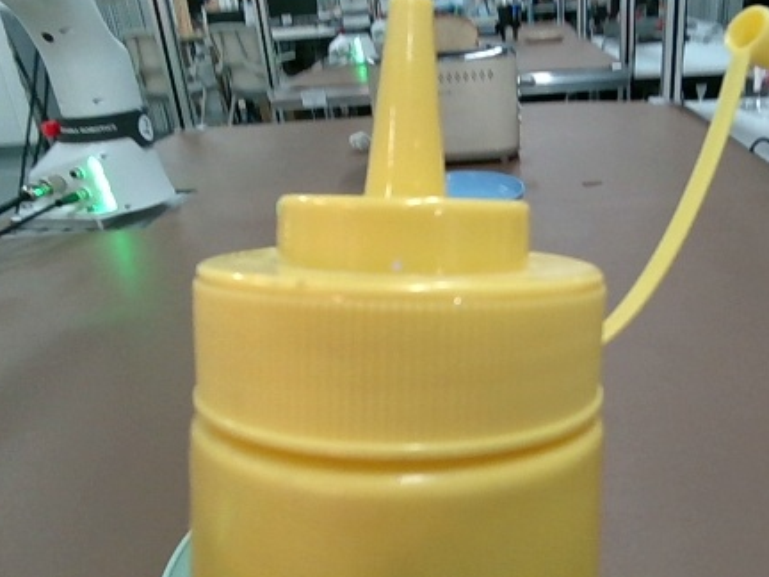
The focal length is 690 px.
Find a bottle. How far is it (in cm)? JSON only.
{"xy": [397, 428], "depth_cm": 7.6}
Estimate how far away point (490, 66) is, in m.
1.097
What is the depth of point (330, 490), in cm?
7.7
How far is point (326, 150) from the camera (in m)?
1.350
